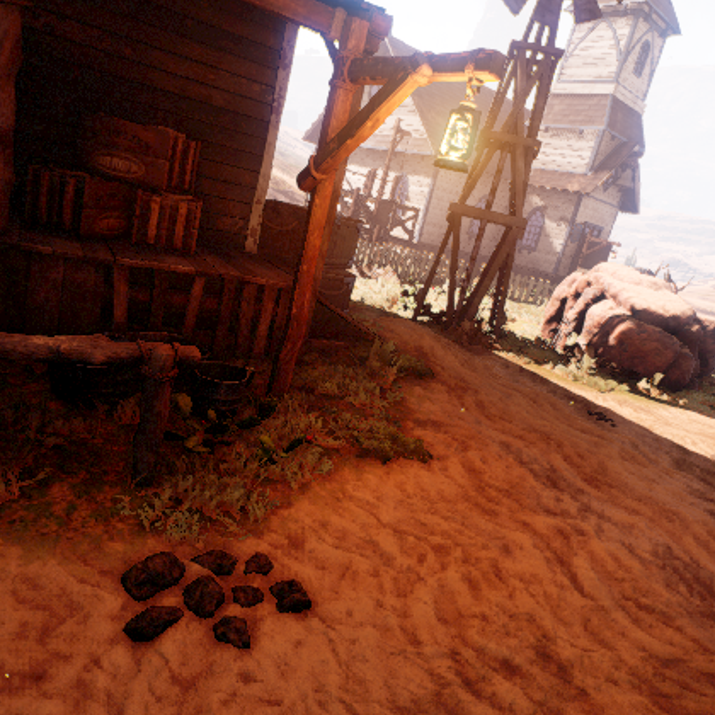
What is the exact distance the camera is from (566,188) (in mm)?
26271

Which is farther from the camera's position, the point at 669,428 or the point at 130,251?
the point at 669,428

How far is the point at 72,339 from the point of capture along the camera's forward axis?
9.96 feet

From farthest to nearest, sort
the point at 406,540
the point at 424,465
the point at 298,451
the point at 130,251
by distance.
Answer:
1. the point at 130,251
2. the point at 424,465
3. the point at 298,451
4. the point at 406,540

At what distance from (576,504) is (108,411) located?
3942 millimetres

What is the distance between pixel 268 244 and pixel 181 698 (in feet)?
23.2

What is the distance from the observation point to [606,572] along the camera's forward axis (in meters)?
3.87

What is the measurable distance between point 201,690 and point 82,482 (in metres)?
1.59

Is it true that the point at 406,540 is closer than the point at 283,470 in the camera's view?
Yes

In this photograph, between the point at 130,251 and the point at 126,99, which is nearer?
the point at 130,251

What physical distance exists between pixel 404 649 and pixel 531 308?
1627cm

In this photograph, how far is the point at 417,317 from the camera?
11.9m

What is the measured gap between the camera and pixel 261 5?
4.69 meters

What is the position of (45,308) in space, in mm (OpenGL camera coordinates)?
(-2843, 444, -4842)

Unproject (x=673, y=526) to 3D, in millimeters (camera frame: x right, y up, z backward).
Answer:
(2704, -1449, -4814)

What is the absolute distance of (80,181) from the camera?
524cm

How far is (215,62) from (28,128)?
7.47 feet

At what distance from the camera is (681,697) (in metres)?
2.89

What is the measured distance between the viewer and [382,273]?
643 inches

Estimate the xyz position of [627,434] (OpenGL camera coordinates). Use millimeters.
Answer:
(3461, -988, -7164)

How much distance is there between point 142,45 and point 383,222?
716 inches

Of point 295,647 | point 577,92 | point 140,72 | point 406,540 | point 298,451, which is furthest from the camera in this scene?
point 577,92

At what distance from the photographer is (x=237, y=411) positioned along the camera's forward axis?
4.74 meters
